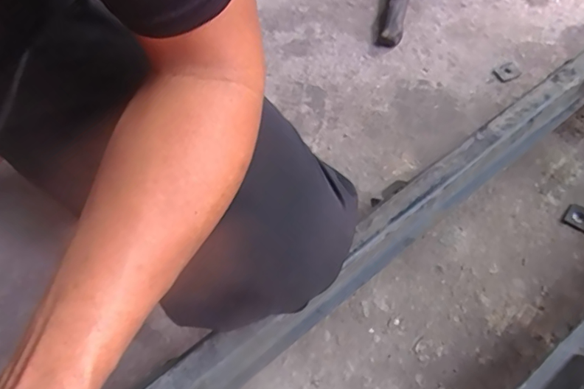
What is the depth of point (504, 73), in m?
0.752
